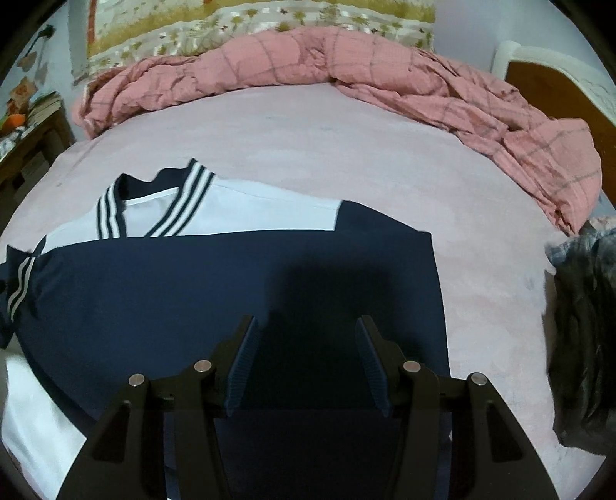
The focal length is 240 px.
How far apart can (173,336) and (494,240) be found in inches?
13.24

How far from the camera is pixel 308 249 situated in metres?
0.191

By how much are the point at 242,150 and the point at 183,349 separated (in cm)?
27.4

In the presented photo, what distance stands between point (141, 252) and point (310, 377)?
0.190 metres

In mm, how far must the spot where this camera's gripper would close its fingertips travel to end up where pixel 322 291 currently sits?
48

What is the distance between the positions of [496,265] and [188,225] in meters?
0.325

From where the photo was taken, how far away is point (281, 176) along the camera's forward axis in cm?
26.7

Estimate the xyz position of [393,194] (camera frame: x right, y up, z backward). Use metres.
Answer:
(0.099, 0.074, -0.252)

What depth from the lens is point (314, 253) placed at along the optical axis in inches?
7.46

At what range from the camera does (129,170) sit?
0.997 ft

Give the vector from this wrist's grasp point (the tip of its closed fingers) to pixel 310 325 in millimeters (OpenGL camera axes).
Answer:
(1, -11, -33)

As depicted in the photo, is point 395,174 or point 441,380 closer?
point 441,380

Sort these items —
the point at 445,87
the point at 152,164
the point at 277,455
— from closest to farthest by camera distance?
1. the point at 277,455
2. the point at 152,164
3. the point at 445,87

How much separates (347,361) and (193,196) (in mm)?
223

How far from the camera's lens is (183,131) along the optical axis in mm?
377

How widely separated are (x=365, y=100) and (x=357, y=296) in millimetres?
516

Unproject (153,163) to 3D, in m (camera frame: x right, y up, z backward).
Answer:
(-0.255, 0.158, -0.309)

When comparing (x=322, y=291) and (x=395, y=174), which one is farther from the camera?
(x=395, y=174)

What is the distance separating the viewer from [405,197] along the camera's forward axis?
9.83 inches

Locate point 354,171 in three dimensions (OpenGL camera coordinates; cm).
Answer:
(5.8, 10.7, -27.5)

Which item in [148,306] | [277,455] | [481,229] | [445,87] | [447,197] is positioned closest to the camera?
[277,455]

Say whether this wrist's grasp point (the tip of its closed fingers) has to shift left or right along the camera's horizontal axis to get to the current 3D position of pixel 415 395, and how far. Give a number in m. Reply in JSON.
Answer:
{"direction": "right", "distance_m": 0.033}

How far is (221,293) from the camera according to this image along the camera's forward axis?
17.2cm

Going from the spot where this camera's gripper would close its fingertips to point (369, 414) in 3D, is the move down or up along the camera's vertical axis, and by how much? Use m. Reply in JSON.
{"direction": "down", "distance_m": 0.064}

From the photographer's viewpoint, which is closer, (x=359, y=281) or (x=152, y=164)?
(x=359, y=281)

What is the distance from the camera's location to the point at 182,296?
6.73 inches

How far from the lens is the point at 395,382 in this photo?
7.1 cm
